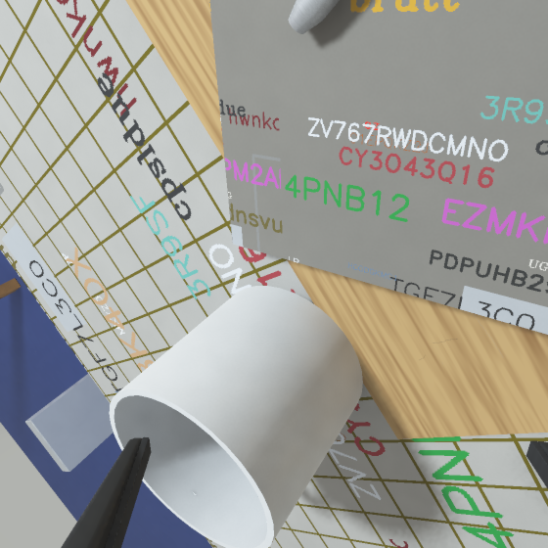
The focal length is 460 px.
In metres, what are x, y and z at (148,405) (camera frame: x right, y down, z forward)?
(-0.062, 0.065, 0.229)

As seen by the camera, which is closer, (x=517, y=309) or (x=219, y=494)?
(x=517, y=309)

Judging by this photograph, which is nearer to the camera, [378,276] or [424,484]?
[378,276]

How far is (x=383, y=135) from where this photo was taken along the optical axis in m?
0.153

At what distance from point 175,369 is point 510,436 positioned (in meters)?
0.146

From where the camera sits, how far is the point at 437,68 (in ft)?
0.442

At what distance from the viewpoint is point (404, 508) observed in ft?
0.862

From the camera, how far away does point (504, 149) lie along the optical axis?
136 millimetres

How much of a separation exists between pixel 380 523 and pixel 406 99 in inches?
9.82

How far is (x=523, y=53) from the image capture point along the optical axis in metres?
0.122

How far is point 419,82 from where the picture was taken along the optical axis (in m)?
0.139

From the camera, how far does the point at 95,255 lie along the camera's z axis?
314mm

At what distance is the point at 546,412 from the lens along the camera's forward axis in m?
0.184

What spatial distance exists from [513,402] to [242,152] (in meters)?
0.151

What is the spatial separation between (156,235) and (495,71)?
0.634 ft

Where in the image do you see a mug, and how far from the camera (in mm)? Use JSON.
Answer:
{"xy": [251, 404], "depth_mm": 178}

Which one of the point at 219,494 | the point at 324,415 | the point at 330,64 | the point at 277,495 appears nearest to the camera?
the point at 330,64

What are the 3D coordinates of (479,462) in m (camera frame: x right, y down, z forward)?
(0.096, 0.088, 0.216)
